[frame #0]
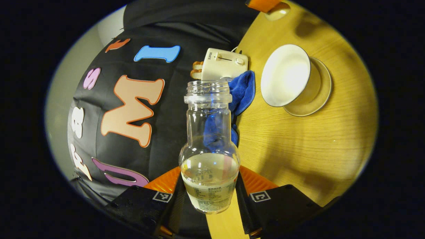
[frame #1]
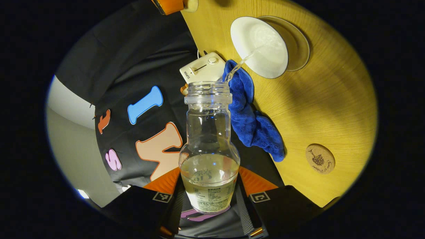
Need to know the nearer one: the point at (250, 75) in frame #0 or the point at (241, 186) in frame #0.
That's the point at (241, 186) in frame #0.
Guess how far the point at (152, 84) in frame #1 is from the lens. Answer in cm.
Estimated at 56.7 centimetres.
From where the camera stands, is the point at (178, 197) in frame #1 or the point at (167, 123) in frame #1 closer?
The point at (178, 197) in frame #1, by the look of it.
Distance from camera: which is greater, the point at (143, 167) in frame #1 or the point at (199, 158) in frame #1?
The point at (143, 167) in frame #1 is deeper.
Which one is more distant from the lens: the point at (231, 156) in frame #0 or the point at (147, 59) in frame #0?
Looks like the point at (147, 59) in frame #0.
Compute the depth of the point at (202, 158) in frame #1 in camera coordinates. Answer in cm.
About 8.7 centimetres.
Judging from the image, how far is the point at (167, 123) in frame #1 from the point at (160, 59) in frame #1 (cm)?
42.2 centimetres or so.
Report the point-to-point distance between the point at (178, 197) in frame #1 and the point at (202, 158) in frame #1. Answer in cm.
It's about 5.0 centimetres.
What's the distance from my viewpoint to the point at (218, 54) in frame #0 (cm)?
Its depth is about 29.0 centimetres.
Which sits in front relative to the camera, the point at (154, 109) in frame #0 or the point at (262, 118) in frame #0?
The nearer one is the point at (262, 118) in frame #0.
